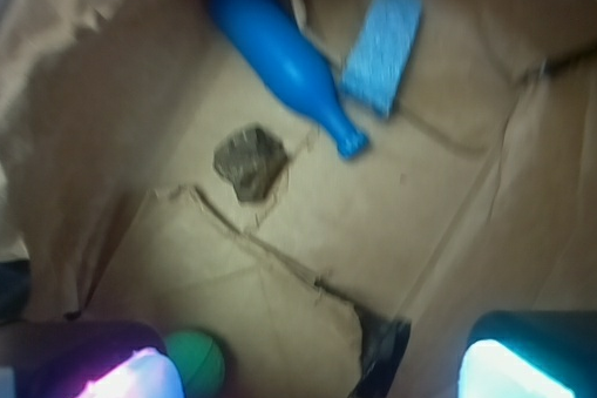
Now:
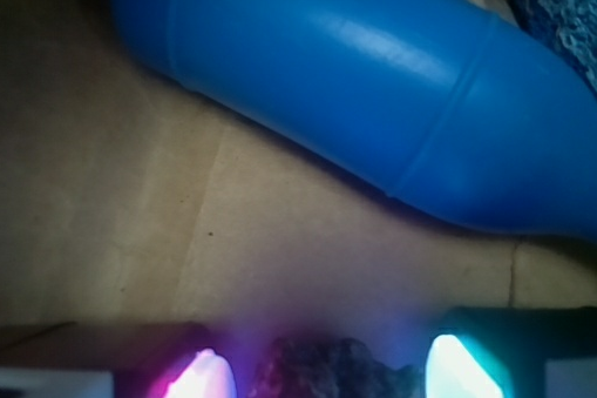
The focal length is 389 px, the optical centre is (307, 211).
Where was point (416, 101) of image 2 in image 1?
[270, 63]
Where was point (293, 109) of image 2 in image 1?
[244, 55]
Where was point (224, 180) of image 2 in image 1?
[226, 72]
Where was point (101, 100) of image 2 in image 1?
[192, 36]
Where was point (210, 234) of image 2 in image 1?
[217, 89]
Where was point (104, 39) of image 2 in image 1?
[197, 16]
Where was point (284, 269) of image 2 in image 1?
[236, 106]
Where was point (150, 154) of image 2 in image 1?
[205, 57]
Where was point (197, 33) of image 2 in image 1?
[221, 25]
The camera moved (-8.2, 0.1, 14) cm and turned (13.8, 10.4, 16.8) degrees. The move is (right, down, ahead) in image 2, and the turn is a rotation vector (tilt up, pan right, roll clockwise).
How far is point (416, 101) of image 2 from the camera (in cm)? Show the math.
In image 1: (270, 63)
Lens distortion: small
With the camera's turn undone = (270, 63) rotated by (-13.8, -10.4, -16.8) degrees = (174, 185)
Parallax in x = 174 - 416 = -242 px
Pixels from centre = 174 - 307 = -133 px
Depth = (focal length · move right - pixels from centre · move ahead) / parallax = (389 · (-8.2) - (-133) · 14) / (-242) = (-3189.8 - (-1862)) / (-242) = -1327.8 / (-242) = 5.5 cm
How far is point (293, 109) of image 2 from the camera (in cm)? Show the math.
In image 1: (244, 55)
Lens distortion: small
With the camera's turn undone = (244, 55) rotated by (-13.8, -10.4, -16.8) degrees = (146, 184)
Parallax in x = 146 - 293 = -147 px
Pixels from centre = 146 - 307 = -161 px
Depth = (focal length · move right - pixels from centre · move ahead) / parallax = (389 · (-8.2) - (-161) · 14) / (-147) = (-3189.8 - (-2254)) / (-147) = -935.8 / (-147) = 6.4 cm
